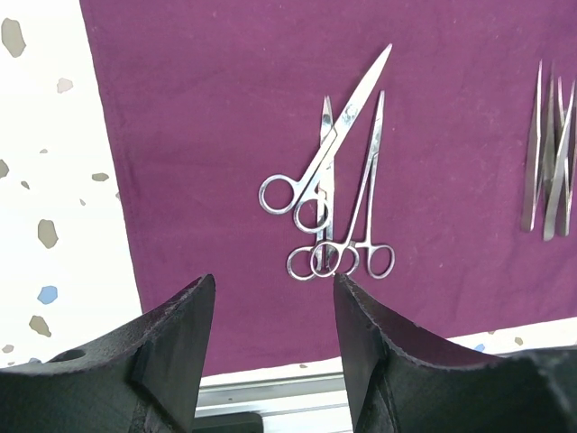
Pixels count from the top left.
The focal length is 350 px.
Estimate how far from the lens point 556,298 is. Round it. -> Approx. 33cm.
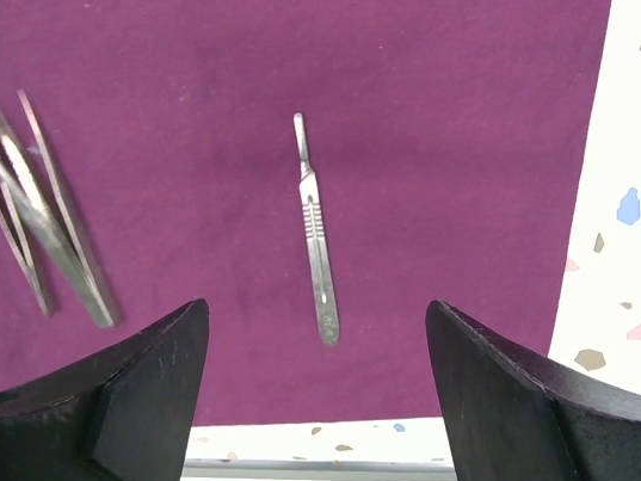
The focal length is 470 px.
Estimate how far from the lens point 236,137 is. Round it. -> Approx. 23cm.
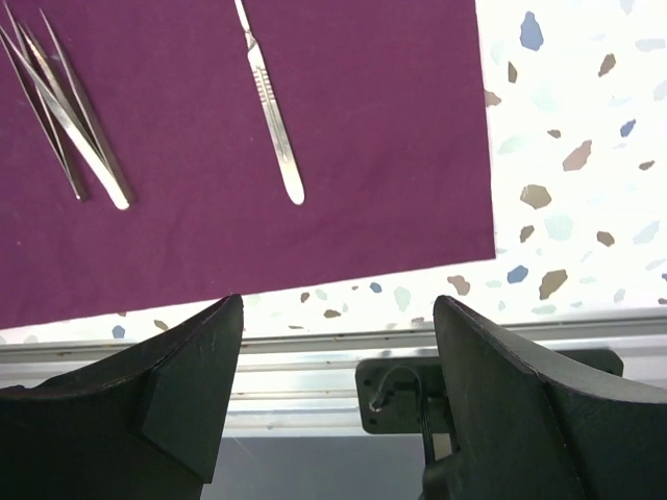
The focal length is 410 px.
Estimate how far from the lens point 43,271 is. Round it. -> Approx. 34cm.
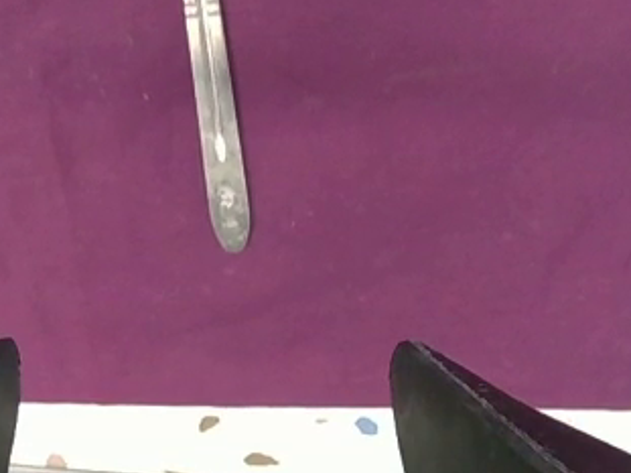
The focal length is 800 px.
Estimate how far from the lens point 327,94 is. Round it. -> Approx. 22cm.
